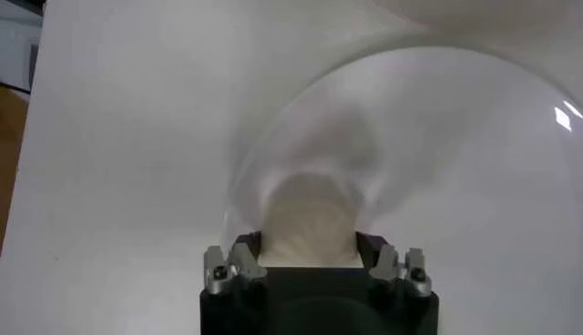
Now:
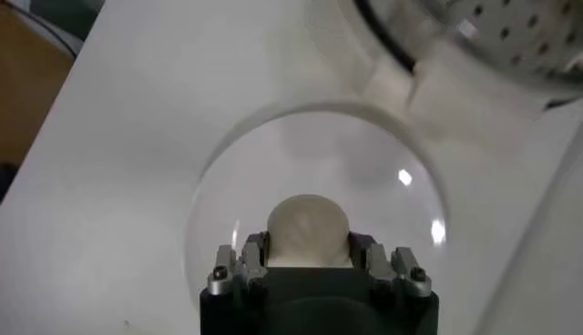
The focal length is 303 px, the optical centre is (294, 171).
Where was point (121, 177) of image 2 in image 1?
[127, 230]
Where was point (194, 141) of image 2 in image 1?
[206, 155]
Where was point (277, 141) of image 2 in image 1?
[319, 119]
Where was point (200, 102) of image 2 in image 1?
[200, 100]
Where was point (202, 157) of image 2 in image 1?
[223, 174]
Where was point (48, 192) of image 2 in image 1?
[43, 275]
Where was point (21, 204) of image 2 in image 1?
[14, 300]
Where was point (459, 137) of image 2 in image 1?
out of view
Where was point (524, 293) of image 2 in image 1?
out of view
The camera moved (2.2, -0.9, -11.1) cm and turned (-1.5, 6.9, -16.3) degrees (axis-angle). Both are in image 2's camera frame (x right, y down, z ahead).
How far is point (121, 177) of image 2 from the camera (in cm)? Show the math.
Match in image 1: (127, 230)
Lens distortion: small
Corrected for the turn = (127, 230) rotated by (1.5, -6.9, 16.3) degrees = (67, 168)
Parallax in x = 67 − 121 = -54 px
Pixels from centre = 67 − 294 = -227 px
Depth = (focal length × move right − pixels from centre × move ahead) ÷ parallax = (303 × 2.2 − (-227) × (-11.1)) ÷ (-54) = (666.6 − 2519.7) ÷ (-54) = -1853.1 ÷ (-54) = 34.3 cm
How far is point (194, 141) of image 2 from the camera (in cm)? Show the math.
Match in image 1: (206, 155)
Lens distortion: small
Corrected for the turn = (206, 155) rotated by (1.5, -6.9, 16.3) degrees = (175, 116)
Parallax in y = 116 − 141 = -25 px
Pixels from centre = 116 − 171 = -55 px
Depth = (focal length × move down − pixels from centre × move ahead) ÷ parallax = (303 × (-0.9) − (-55) × (-11.1)) ÷ (-25) = (-272.7 − 610.5) ÷ (-25) = -883.2 ÷ (-25) = 35.3 cm
